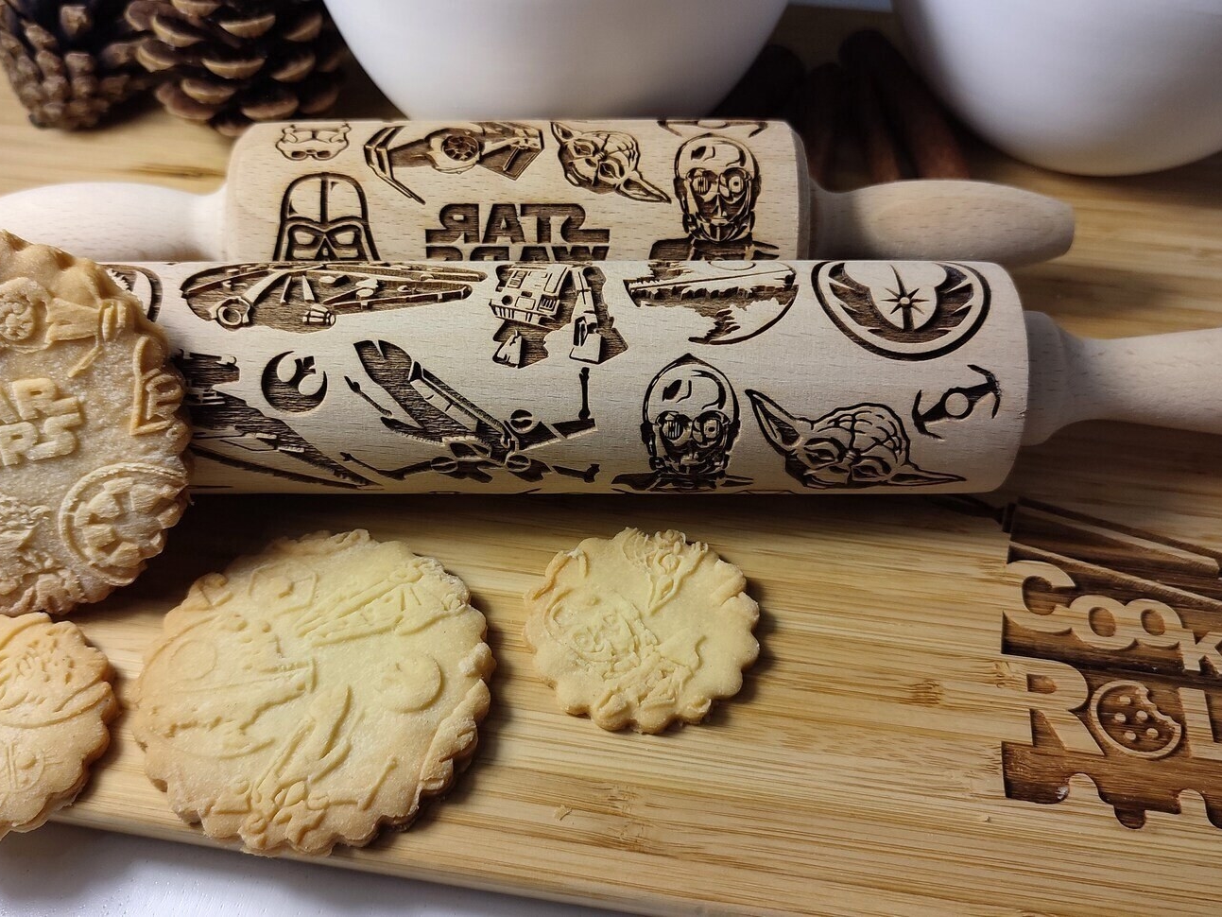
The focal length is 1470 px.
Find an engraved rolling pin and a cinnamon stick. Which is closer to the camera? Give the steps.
Engraved rolling pin: at (531, 197), depth ≈ 36.6 cm
Cinnamon stick: at (906, 105), depth ≈ 44.0 cm
Comparison: 36.6 < 44.0
Closer: engraved rolling pin
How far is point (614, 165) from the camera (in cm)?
36.8
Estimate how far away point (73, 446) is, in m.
0.330
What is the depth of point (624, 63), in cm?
38.5
